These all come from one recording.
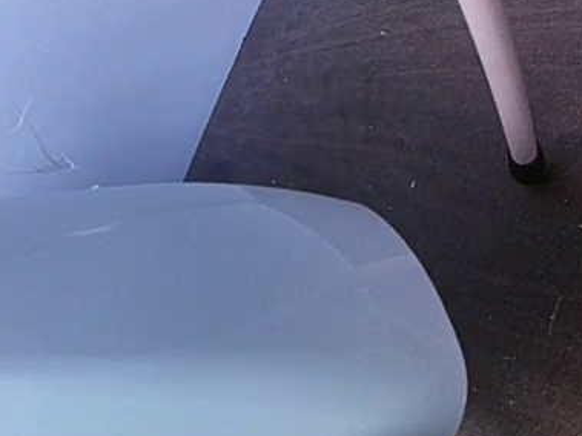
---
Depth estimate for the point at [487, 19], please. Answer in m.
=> 0.143
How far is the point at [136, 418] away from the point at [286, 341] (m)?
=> 0.030
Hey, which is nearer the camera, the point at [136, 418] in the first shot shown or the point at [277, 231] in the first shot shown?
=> point at [136, 418] in the first shot shown
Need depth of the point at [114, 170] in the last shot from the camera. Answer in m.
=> 0.635
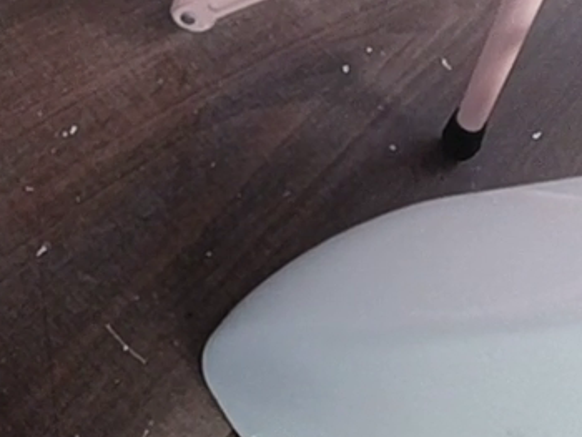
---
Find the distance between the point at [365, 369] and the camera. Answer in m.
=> 0.113
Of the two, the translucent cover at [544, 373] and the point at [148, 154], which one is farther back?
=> point at [148, 154]
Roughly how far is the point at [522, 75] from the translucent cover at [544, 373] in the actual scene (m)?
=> 0.282
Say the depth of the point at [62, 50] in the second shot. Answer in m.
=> 0.212
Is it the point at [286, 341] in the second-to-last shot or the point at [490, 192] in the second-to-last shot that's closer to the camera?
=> point at [286, 341] in the second-to-last shot
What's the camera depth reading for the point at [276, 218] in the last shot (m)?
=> 0.220
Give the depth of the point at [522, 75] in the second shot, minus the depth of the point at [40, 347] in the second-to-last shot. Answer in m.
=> 0.241
